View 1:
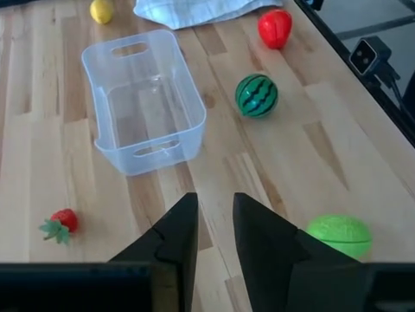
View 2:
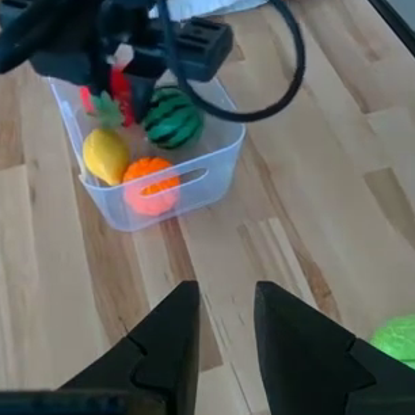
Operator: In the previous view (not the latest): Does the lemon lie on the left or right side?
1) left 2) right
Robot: 1
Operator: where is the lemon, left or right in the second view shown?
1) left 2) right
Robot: 1
